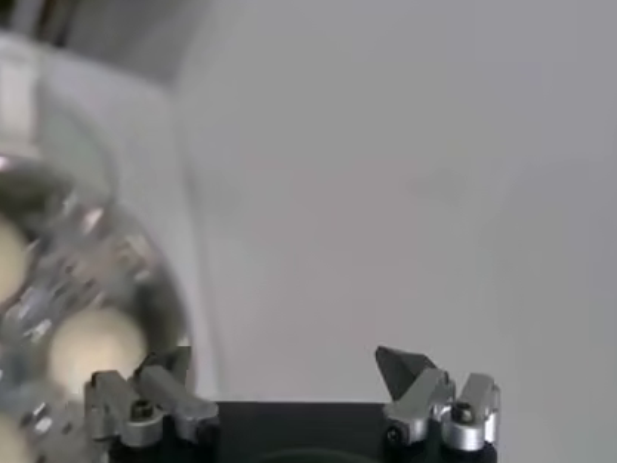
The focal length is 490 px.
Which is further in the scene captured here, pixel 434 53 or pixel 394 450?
pixel 434 53

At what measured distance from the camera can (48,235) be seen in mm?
392

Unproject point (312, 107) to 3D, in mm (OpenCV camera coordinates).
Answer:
(4, -158, 624)

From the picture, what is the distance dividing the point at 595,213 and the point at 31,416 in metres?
0.424

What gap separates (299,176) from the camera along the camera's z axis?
2.058ft

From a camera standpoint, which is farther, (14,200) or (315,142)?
(315,142)

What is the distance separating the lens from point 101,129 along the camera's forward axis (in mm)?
627

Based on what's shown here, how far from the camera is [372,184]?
0.522 metres

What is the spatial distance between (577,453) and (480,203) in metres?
0.193

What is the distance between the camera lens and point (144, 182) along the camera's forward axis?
2.071 feet

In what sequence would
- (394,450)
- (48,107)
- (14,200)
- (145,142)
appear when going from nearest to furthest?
(394,450) < (14,200) < (48,107) < (145,142)

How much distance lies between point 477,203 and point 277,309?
0.309 metres

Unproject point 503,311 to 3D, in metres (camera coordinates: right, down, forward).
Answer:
(0.150, 0.062, 0.388)

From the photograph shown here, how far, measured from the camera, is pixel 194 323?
596 mm

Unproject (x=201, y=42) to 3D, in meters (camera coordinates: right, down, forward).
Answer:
(-0.183, -0.321, 0.814)

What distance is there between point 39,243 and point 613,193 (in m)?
0.431

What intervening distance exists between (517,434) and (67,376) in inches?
13.35

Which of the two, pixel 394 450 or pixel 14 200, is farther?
pixel 14 200

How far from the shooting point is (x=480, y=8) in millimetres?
445

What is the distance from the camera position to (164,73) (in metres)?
0.744

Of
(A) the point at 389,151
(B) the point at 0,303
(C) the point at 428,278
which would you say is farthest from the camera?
(A) the point at 389,151

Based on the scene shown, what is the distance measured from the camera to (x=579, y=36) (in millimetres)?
374

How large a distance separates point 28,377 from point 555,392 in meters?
0.383
